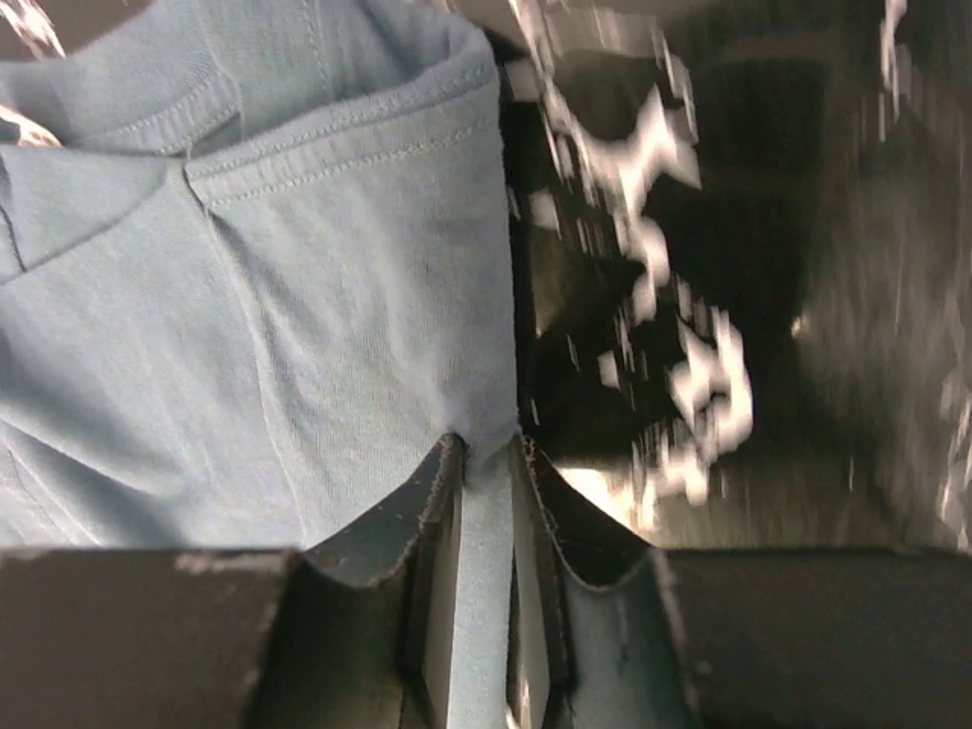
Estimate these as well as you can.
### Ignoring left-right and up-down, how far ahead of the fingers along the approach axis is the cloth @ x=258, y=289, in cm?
Approximately 3.8 centimetres.

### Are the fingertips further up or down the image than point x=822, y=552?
Up.

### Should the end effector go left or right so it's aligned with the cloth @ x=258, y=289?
Left.

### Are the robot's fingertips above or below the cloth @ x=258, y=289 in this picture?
Below.

